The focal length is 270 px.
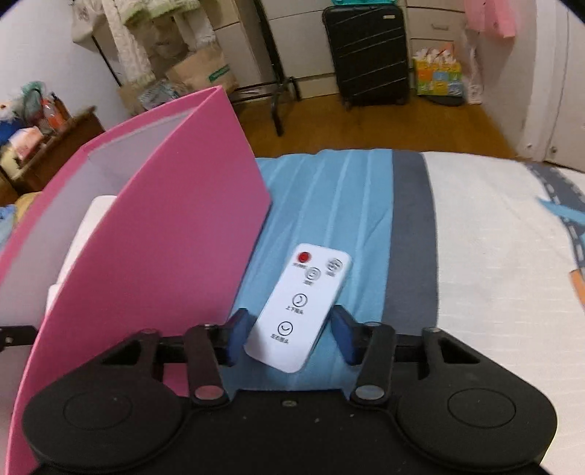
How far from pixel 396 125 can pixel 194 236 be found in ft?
3.897

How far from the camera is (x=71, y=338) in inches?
3.02

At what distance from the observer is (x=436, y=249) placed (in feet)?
0.593

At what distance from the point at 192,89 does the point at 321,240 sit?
1.300 meters

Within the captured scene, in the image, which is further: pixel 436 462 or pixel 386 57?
pixel 386 57

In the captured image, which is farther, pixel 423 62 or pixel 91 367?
pixel 423 62

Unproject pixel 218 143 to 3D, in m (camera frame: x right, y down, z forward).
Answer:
(-0.044, -0.071, 0.161)

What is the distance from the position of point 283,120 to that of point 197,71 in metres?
0.516

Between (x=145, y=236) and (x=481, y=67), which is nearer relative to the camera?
(x=145, y=236)

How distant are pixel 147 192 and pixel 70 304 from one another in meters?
0.061

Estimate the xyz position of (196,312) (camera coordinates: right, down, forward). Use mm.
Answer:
(-54, 35, 153)

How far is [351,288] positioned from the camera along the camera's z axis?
183mm

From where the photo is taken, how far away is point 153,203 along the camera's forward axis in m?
0.116

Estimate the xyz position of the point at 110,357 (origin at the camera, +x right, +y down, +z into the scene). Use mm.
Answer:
(-56, 33, 69)

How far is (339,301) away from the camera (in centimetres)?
17.9

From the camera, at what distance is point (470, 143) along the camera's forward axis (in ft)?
2.897

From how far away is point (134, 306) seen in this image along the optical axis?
0.357ft

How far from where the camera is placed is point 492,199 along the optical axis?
0.628ft

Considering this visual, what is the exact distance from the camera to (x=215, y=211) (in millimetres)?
166

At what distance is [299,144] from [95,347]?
1.156 meters

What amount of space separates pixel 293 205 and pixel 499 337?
0.661ft

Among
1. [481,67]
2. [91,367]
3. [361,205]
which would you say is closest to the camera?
[91,367]

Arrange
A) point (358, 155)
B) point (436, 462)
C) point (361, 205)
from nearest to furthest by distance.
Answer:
1. point (436, 462)
2. point (361, 205)
3. point (358, 155)
